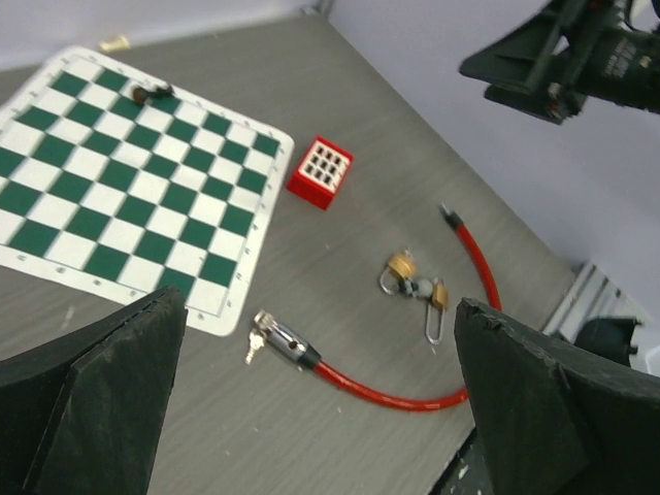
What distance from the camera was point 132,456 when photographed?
0.109 meters

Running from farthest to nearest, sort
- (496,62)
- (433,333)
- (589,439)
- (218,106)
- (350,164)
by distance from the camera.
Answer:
(350,164) > (218,106) > (433,333) > (496,62) > (589,439)

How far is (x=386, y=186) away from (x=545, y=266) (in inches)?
12.30

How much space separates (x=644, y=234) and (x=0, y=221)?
35.34 inches

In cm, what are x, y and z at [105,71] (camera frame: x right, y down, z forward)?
(-30.5, -23.9, 60.3)

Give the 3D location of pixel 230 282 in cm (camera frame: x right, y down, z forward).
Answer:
(-11.5, 4.0, 51.6)

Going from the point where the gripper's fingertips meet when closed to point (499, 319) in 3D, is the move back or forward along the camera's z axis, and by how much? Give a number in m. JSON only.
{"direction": "back", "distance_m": 0.033}

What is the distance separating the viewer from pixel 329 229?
0.615m

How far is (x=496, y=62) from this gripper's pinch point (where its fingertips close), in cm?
34.6

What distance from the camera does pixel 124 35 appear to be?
0.654m

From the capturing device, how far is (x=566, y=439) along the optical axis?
8.1cm

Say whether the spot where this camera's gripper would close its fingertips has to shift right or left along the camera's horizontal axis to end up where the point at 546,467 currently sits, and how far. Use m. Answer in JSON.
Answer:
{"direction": "right", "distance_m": 0.046}

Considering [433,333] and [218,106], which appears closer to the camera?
[433,333]

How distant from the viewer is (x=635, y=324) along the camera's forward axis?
0.508m

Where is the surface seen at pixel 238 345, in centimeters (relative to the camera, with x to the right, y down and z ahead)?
(-9.9, 10.7, 48.3)

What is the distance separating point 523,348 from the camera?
0.098 m

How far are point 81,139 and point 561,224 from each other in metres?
0.775

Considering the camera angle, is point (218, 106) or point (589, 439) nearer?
point (589, 439)

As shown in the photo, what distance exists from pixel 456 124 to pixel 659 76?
1.701 feet

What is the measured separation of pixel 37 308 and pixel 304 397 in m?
0.280

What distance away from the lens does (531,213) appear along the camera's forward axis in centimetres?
83.3

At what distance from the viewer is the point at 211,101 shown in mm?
652

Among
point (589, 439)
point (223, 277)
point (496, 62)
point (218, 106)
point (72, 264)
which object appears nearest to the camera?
point (589, 439)

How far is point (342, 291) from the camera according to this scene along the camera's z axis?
22.47 inches

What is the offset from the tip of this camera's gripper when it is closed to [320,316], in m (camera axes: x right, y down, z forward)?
(-0.009, 0.064, 0.392)

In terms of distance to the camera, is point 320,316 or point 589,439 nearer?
point 589,439

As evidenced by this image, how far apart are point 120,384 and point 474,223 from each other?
0.710 m
